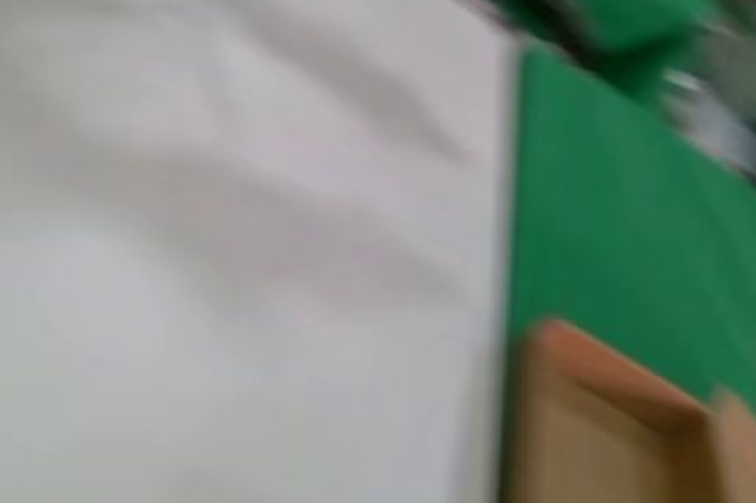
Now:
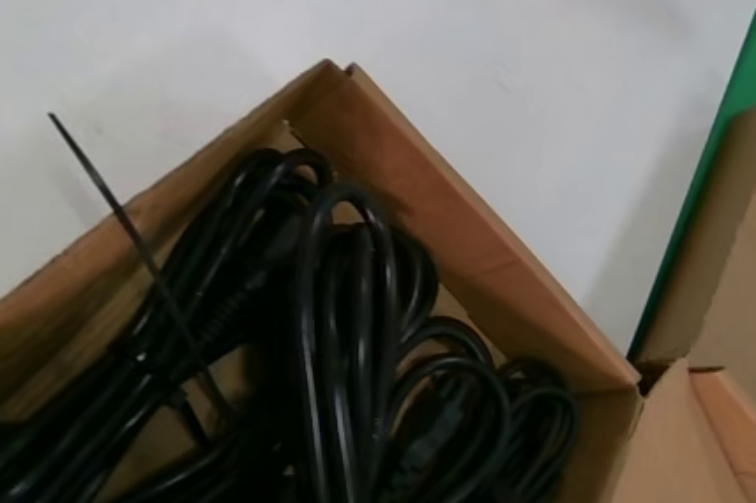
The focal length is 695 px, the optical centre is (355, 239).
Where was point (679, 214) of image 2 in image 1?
[493, 460]
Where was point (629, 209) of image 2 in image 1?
[450, 482]
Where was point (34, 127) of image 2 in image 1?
out of view
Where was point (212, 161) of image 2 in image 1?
out of view
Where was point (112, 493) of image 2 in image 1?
out of view
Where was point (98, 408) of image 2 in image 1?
out of view
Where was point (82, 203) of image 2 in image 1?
out of view
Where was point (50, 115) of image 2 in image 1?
out of view
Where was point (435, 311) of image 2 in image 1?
out of view
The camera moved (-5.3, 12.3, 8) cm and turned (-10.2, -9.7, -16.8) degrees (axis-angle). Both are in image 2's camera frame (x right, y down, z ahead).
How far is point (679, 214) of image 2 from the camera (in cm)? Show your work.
Match in image 1: (493, 460)
Lens distortion: small
Without the rotation = (493, 460) rotated by (10.2, 9.7, 16.8) degrees = (557, 384)
Shift in y = 384 − 214 = 170 px
Pixels from centre = 384 − 239 = 145 px
Depth = (focal length × move down − pixels from centre × move ahead) ÷ shift = (695 × 12.3 − 145 × 8) ÷ 170 = (8548.5 − 1160) ÷ 170 = 7388.5 ÷ 170 = 43.5 cm
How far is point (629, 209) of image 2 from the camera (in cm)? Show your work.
Match in image 1: (450, 482)
Lens distortion: small
Without the rotation = (450, 482) rotated by (10.2, 9.7, 16.8) degrees = (508, 390)
Shift in y = 390 − 209 = 181 px
Pixels from centre = 390 − 239 = 151 px
Depth = (focal length × move down − pixels from centre × move ahead) ÷ shift = (695 × 12.3 − 151 × 8) ÷ 181 = (8548.5 − 1208) ÷ 181 = 7340.5 ÷ 181 = 40.6 cm
